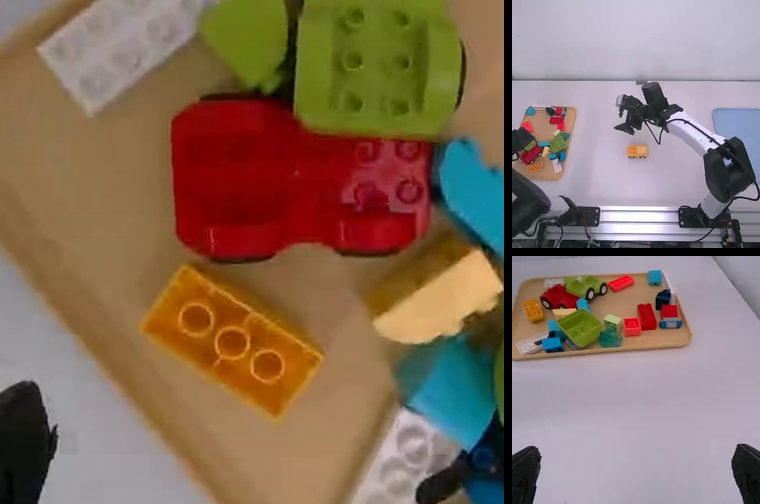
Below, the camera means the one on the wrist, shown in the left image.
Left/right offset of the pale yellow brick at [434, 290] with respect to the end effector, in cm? right by 3.7cm
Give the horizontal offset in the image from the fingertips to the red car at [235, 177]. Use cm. left by 3.5cm
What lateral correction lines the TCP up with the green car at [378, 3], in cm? right by 1.6cm
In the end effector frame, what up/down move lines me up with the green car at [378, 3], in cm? up by 4.3cm
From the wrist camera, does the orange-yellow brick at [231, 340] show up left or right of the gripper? left
